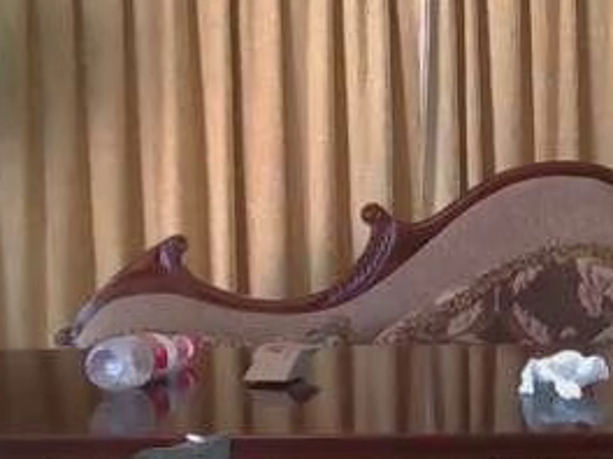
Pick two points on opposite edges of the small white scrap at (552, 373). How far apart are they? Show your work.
True size ≈ 9.4 cm
Edges: (523, 370), (603, 379)
Size in the image = sqrt((603 - 523)^2 + (379 - 370)^2) = 81 px
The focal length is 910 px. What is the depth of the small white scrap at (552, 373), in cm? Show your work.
Distance = focal length * true size / size in the image = 910 * 9.4 / 81 = 105.6 cm
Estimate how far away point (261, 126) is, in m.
3.03
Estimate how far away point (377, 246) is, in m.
2.54
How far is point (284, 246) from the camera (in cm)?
306.3
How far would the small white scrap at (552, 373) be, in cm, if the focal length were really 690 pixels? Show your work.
Distance = focal length * true size / size in the image = 690 * 9.4 / 81 = 80.1 cm
